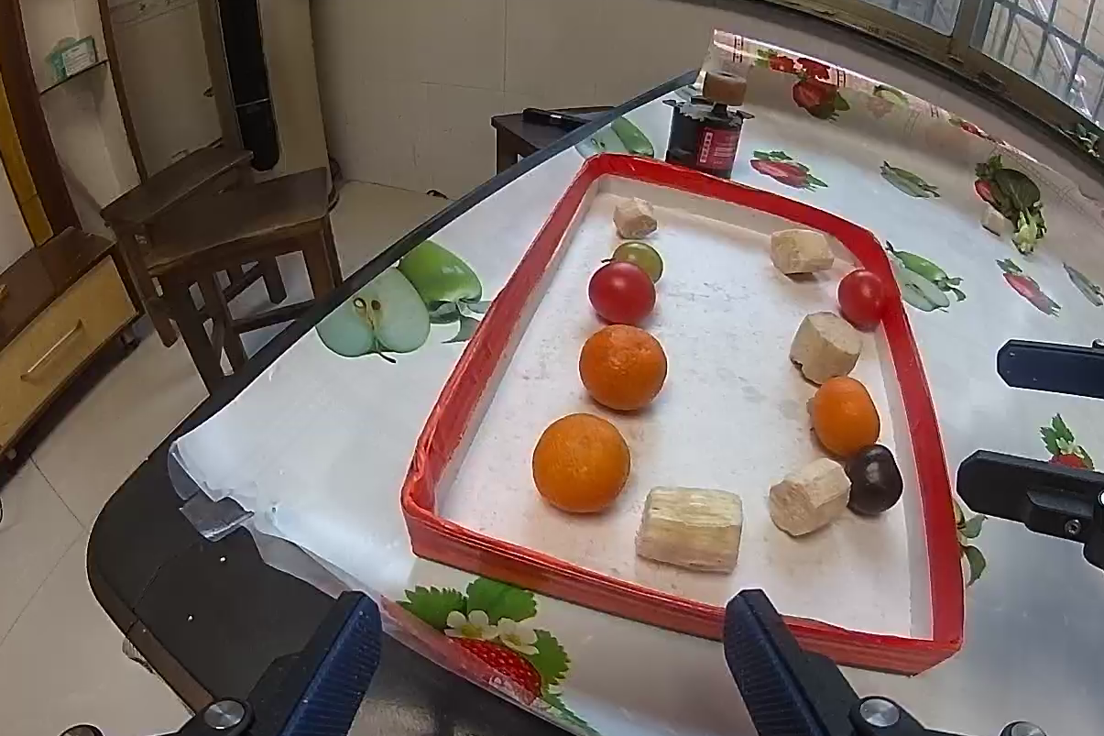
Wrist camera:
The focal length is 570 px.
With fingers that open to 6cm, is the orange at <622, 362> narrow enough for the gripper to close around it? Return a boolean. True
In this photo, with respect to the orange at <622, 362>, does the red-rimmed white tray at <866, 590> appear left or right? Right
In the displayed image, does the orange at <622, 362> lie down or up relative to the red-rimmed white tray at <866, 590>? Up
